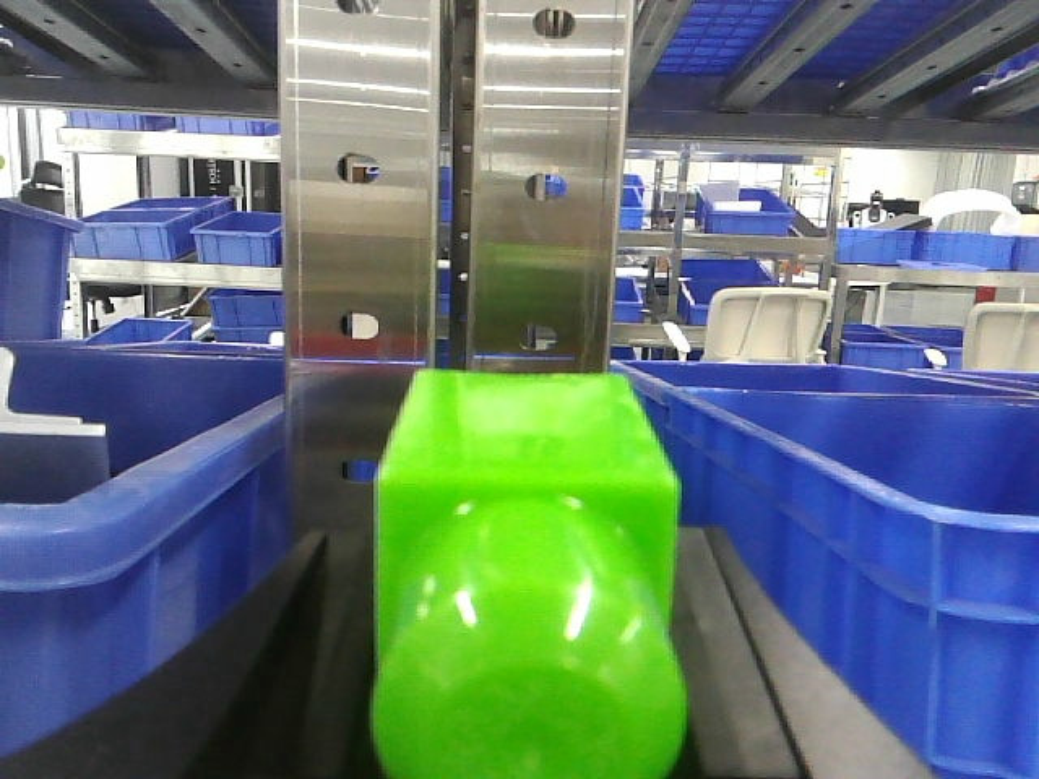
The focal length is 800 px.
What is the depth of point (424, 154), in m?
0.25
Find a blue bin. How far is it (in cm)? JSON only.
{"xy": [844, 505], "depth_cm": 29.7}
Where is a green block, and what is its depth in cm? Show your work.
Position in the image: (523, 471)
Edges: (375, 574), (674, 574)
Span in the image = 674 − 375 = 299 px
Real span ≈ 3.3 cm
Depth = focal length × real span ÷ span in the image = 800 × 3.3 ÷ 299 = 8.8 cm
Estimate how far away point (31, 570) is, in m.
0.18
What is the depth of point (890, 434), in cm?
65.8
